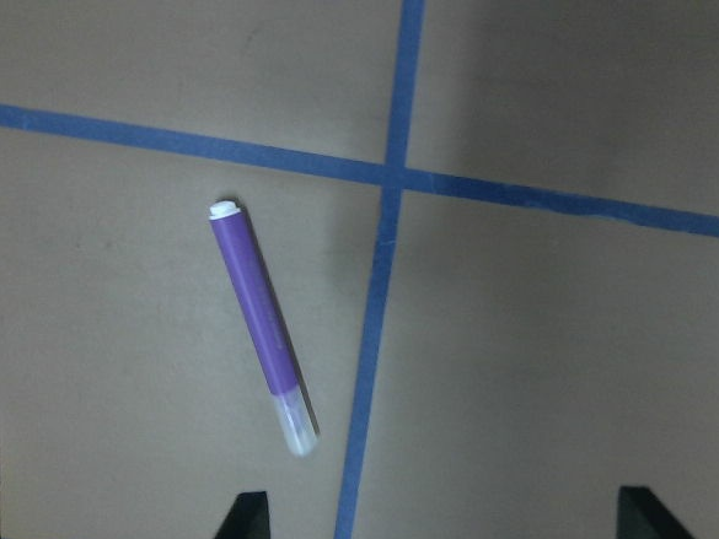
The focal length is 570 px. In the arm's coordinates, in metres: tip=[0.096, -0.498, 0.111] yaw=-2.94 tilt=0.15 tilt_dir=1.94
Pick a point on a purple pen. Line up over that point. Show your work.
Purple pen: pixel (229, 220)
Going straight down, the gripper lands at: (413, 338)
Error right in the picture ≈ -0.086 m
Error up in the picture ≈ 0.065 m
Picture right, in the arm's axes = (cos(yaw), sin(yaw)) = (cos(-2.94), sin(-2.94)) = (-0.980, -0.200)
Picture up, in the arm's axes = (-sin(yaw), cos(yaw)) = (0.200, -0.980)
Move = error right × picture right + error up × picture up = -0.086 × (-0.980, -0.200) + 0.065 × (0.200, -0.980) = (0.097, -0.047) m
Target = tip + move = (0.096, -0.498) + (0.097, -0.047) = (0.193, -0.545) m
Length of the move = √(0.097² + (-0.047)²) = 0.108 m
Already lined up (within 0.02 m)? 0.108 ≥ 0.02, so no
